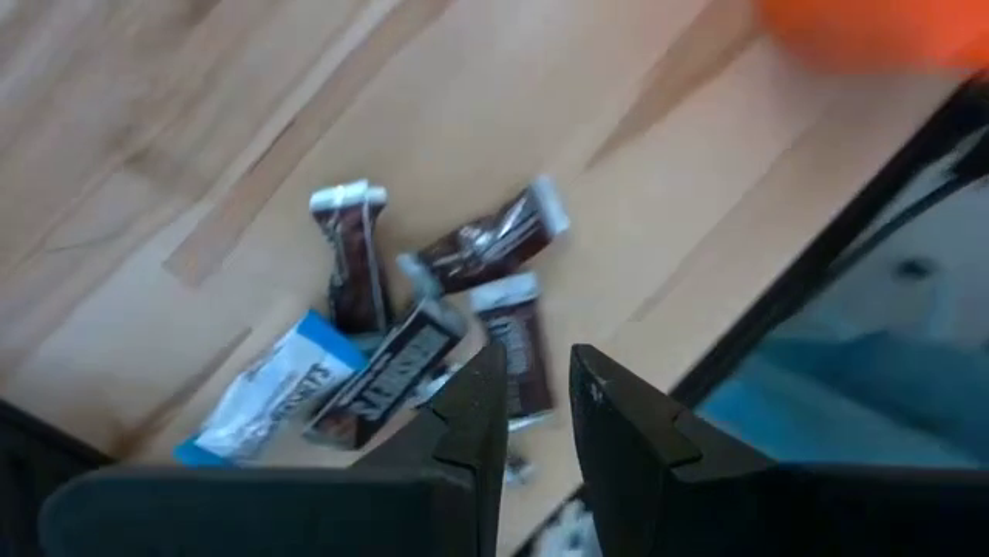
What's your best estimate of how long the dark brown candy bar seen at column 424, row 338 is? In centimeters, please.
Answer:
8.4 cm
